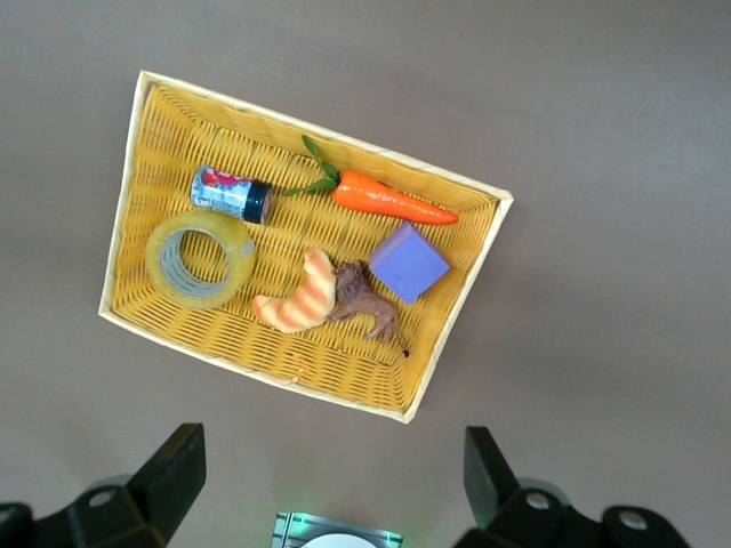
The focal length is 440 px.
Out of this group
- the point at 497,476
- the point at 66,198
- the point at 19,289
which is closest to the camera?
the point at 497,476

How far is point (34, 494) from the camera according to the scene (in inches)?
25.94

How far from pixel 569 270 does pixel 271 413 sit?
1.416ft

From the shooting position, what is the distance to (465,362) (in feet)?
1.881

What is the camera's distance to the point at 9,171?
1.720 ft

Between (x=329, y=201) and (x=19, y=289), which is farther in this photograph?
(x=19, y=289)

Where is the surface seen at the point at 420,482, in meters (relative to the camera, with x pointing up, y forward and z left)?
(-0.296, 0.630, -0.075)

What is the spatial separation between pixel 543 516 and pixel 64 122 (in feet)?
2.004

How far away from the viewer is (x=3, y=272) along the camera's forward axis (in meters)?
0.561

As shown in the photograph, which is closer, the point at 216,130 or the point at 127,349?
the point at 216,130

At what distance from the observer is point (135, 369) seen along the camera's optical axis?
594 millimetres

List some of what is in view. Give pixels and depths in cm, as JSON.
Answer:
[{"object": "basket", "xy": [126, 206], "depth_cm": 46.8}]

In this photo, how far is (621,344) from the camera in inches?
22.03

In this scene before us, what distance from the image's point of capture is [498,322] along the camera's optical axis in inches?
21.91

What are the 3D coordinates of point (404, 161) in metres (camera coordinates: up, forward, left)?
(0.113, 0.439, -0.036)

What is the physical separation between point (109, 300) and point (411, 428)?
16.27 inches

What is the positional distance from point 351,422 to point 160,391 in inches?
10.44

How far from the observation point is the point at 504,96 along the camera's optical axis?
483 millimetres
